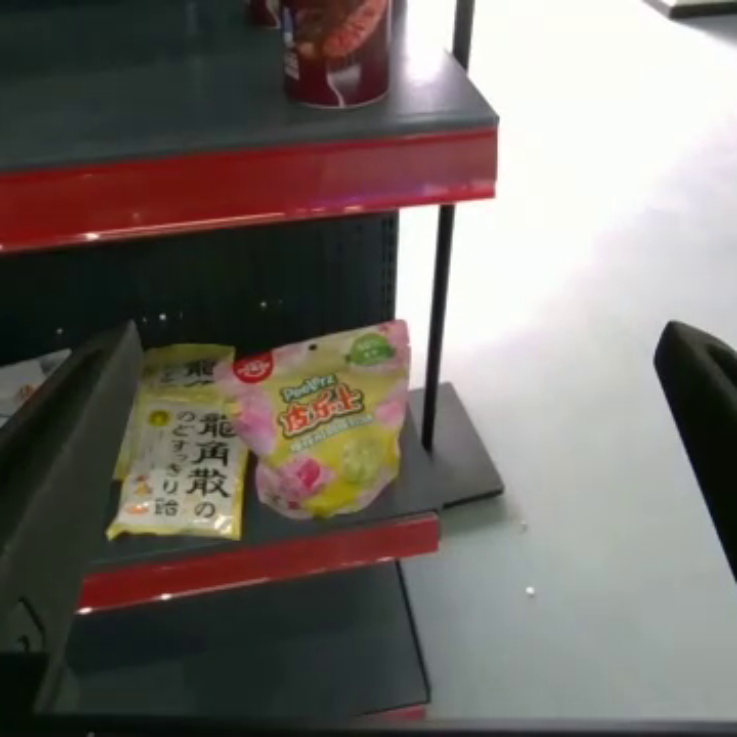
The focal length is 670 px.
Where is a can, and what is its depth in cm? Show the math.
Position in the image: (334, 29)
Endpoints: (285, 54), (389, 54)
Size in the image = 389 - 285 = 104 px
True size ≈ 6.1 cm
Depth = focal length · true size / size in the image = 670 · 6.1 / 104 = 39.3 cm
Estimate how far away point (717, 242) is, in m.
1.891
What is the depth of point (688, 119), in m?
2.354
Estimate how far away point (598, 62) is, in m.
2.679
